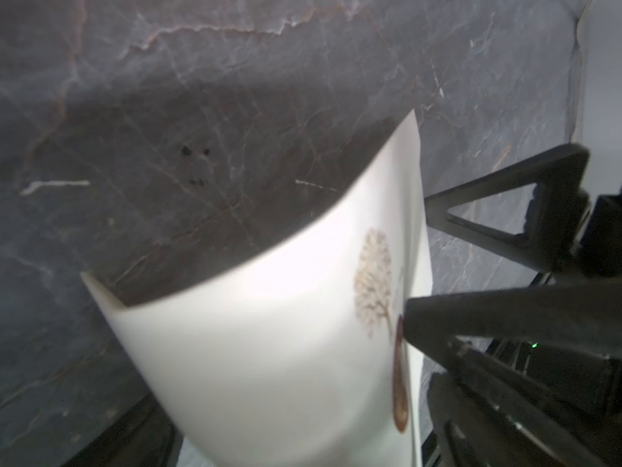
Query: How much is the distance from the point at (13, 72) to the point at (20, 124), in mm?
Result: 11 mm.
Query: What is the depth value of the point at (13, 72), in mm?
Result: 62 mm.
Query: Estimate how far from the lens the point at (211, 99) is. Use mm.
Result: 89 mm.
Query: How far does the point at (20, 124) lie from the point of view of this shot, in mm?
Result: 64 mm.
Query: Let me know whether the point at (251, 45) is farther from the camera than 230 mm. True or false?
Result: False.
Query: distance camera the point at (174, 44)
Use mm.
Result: 80 mm.
